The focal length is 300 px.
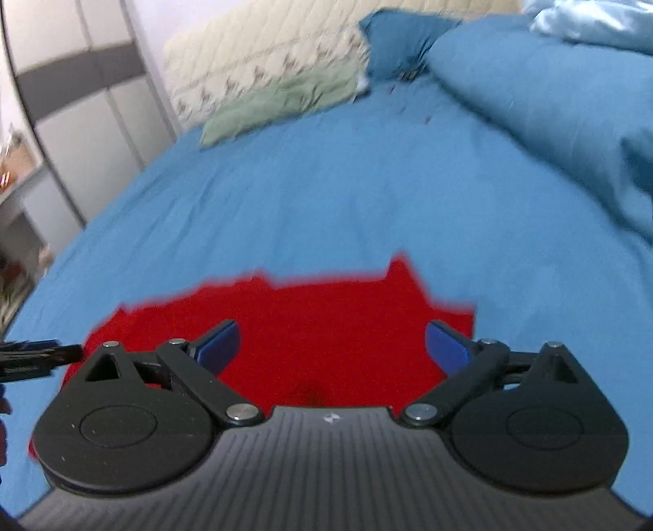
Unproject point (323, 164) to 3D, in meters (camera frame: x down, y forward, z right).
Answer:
(-0.171, 0.553, -0.015)

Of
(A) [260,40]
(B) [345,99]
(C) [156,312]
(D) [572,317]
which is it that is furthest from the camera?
(A) [260,40]

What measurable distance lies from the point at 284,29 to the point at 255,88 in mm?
326

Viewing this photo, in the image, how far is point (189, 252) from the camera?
0.441 meters

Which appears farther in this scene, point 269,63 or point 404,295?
point 269,63

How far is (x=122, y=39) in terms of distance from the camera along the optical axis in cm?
102.6

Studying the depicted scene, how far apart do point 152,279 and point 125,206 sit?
1.747 ft

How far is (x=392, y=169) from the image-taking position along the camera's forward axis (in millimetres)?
460

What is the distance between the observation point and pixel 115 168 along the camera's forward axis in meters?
1.074

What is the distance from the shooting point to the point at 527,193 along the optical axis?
30.2 cm

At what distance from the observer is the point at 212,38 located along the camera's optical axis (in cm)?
111.1

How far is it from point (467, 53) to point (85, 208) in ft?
4.451

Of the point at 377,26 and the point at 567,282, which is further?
the point at 377,26

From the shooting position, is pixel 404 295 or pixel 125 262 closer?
pixel 404 295

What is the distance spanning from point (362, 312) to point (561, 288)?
0.182 metres

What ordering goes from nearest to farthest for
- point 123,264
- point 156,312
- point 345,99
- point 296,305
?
point 296,305 → point 156,312 → point 123,264 → point 345,99

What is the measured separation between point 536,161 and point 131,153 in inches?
61.91

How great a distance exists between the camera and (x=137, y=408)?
0.049 metres

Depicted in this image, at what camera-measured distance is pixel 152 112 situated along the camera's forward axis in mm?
1354

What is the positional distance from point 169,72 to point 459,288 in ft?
5.507

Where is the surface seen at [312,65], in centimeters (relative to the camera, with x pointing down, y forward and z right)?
(-86.0, 117.7, -8.7)

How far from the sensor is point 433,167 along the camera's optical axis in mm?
427

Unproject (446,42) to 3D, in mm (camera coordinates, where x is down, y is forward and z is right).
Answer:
(-597, 645, 324)
